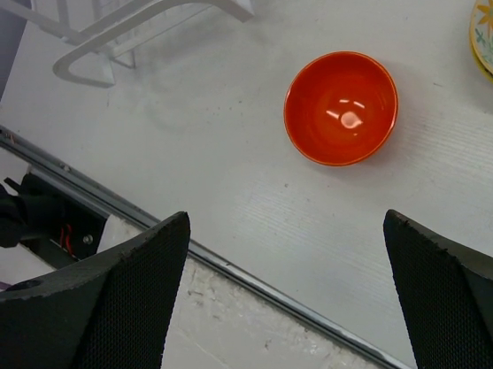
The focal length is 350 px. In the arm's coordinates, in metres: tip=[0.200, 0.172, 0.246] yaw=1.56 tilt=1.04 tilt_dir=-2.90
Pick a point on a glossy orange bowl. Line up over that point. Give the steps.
Glossy orange bowl: at (341, 100)
Where the gripper would land: (376, 206)
Gap right in the picture ≈ -0.027 m
Gap up in the picture ≈ 0.107 m
Picture right, in the arm's axes = (cos(yaw), sin(yaw)) = (cos(1.56), sin(1.56)) = (0.011, 1.000)
Picture up, in the arm's axes = (-sin(yaw), cos(yaw)) = (-1.000, 0.011)
Move = gap right × picture right + gap up × picture up = -0.027 × (0.011, 1.000) + 0.107 × (-1.000, 0.011) = (-0.107, -0.026) m
Target = tip + move = (0.200, 0.172) + (-0.107, -0.026) = (0.093, 0.146) m
Length of the move = √((-0.107)² + (-0.026)²) = 0.110 m
Lined up before moving (within 0.02 m)? 0.110 ≥ 0.02, so no
